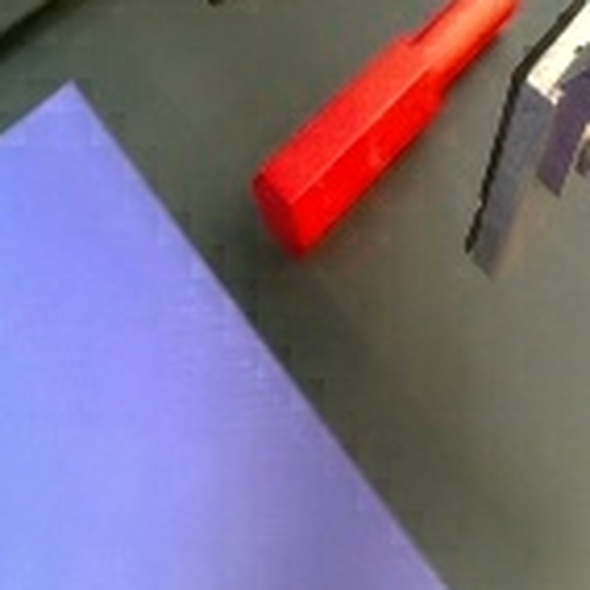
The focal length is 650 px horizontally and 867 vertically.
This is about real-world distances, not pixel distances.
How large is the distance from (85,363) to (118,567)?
0.085ft

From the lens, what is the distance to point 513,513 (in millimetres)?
153

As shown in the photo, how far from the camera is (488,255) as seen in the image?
13.1cm

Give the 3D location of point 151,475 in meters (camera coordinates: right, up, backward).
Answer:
(-0.022, -0.021, -0.102)

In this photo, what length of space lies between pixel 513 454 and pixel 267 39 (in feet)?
0.406

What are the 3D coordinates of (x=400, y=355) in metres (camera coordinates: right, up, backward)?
(0.027, -0.011, -0.169)

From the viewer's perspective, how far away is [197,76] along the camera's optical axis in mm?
206

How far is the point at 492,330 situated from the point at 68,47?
5.89 inches

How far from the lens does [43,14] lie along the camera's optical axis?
21.8 cm

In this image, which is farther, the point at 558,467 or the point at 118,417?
the point at 558,467

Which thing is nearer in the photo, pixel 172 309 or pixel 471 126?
pixel 172 309

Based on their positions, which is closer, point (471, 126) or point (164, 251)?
point (164, 251)

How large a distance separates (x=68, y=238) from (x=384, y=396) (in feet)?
0.272

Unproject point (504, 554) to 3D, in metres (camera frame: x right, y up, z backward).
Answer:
(0.048, -0.044, -0.150)

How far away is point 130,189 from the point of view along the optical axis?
122mm

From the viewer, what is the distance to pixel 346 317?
0.568 ft

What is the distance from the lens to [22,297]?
11.4 centimetres

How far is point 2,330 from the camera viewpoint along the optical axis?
11.2 cm

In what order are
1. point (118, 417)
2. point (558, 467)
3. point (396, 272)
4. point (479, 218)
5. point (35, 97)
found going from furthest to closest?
1. point (35, 97)
2. point (396, 272)
3. point (558, 467)
4. point (479, 218)
5. point (118, 417)

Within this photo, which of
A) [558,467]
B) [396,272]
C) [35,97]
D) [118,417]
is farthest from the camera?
[35,97]

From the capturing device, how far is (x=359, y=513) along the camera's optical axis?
0.326 feet

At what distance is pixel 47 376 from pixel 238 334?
3.1 cm
